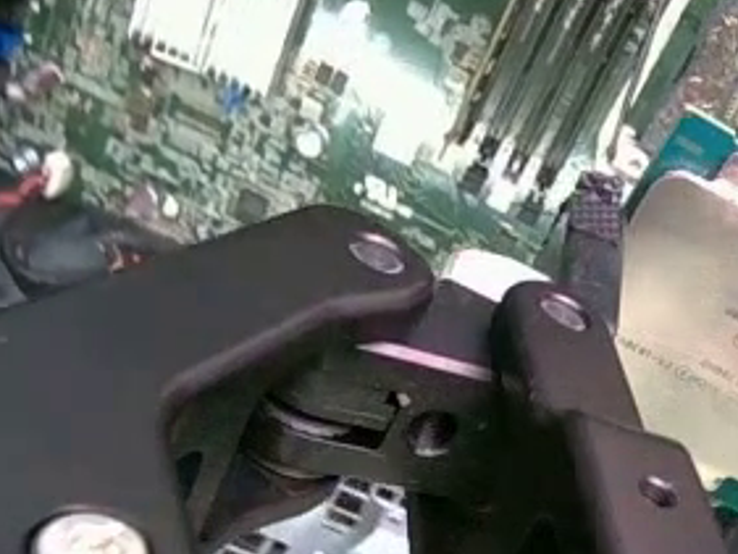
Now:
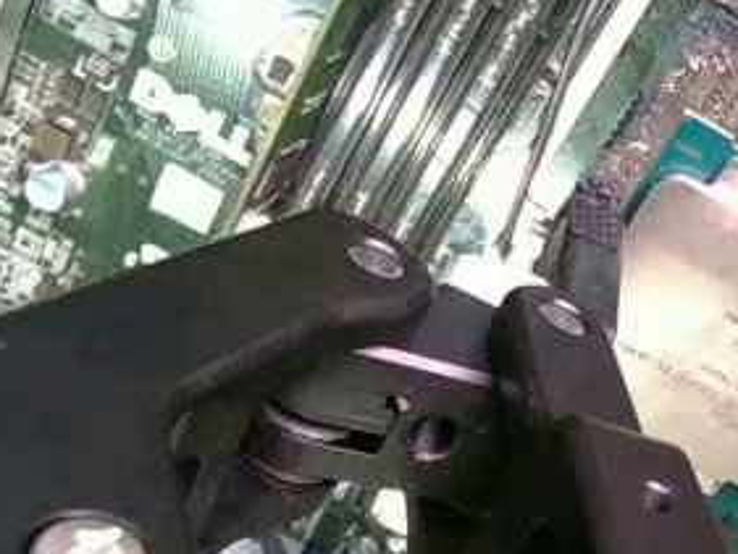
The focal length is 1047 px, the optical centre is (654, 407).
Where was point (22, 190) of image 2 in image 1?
[289, 145]
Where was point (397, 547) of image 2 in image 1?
hidden
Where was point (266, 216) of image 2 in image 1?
[457, 146]
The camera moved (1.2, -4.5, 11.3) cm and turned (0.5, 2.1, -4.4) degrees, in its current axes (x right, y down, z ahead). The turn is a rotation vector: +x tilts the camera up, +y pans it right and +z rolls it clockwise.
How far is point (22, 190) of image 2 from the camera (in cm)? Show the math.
Match in image 1: (289, 145)
Lens distortion: too large to triangulate
Estimated depth ≈ 22.6 cm
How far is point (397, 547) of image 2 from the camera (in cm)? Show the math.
Match in image 1: hidden, so can't triangulate
Estimated depth ≈ 27.3 cm
